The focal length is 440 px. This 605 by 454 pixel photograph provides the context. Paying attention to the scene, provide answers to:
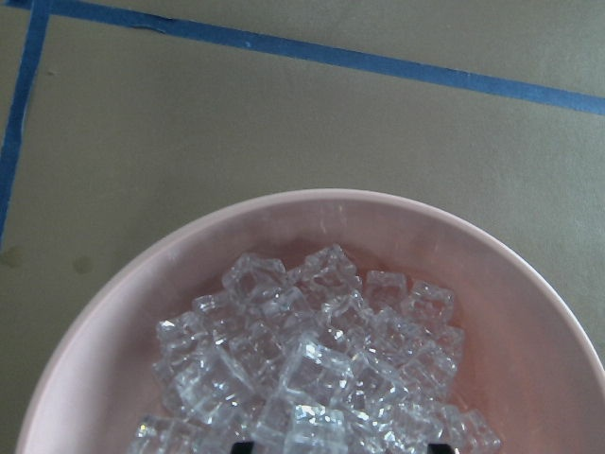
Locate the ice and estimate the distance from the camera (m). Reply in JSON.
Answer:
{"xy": [322, 368], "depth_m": 0.190}

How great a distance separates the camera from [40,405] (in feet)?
0.45

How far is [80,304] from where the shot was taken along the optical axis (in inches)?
9.12

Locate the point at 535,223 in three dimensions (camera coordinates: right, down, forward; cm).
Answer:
(13.4, -0.1, 25.3)

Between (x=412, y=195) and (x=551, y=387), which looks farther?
(x=412, y=195)

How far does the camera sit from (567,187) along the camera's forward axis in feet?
0.84

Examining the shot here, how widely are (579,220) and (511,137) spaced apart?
2.48 inches

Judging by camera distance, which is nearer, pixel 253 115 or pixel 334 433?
pixel 334 433

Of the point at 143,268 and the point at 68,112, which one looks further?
the point at 68,112

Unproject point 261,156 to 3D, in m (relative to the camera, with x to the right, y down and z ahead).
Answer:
(-0.023, -0.038, 0.243)

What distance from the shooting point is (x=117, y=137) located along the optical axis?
0.778 feet

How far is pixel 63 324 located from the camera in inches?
9.07

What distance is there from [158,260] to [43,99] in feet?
0.49

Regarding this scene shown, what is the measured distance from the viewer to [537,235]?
0.25 meters

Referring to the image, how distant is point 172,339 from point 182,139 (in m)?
0.11

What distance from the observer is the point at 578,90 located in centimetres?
25.9

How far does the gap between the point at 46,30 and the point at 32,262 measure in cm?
12.6

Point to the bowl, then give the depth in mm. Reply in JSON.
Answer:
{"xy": [123, 313], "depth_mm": 158}

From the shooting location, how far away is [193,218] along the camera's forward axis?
23.8 centimetres
